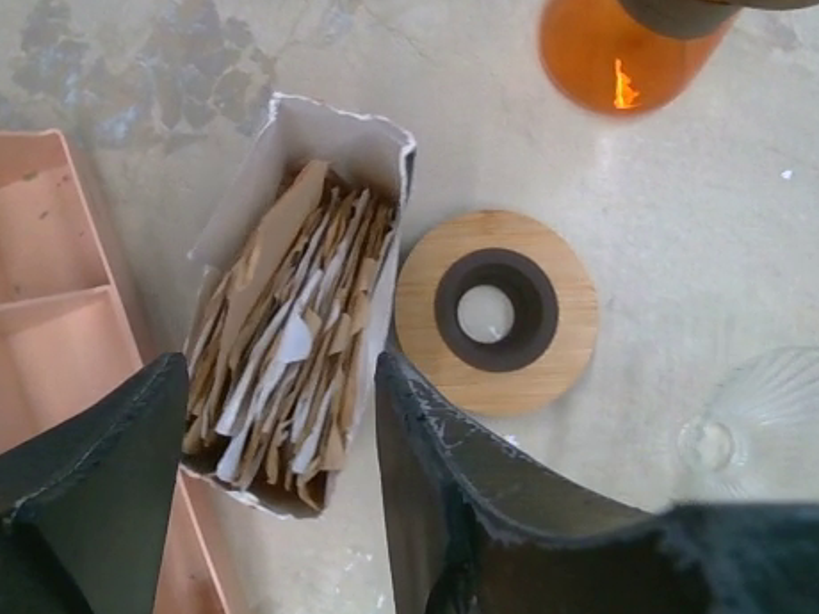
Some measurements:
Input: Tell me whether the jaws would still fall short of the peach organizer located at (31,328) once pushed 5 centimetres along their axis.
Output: yes
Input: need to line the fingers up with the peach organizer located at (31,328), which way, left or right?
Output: left
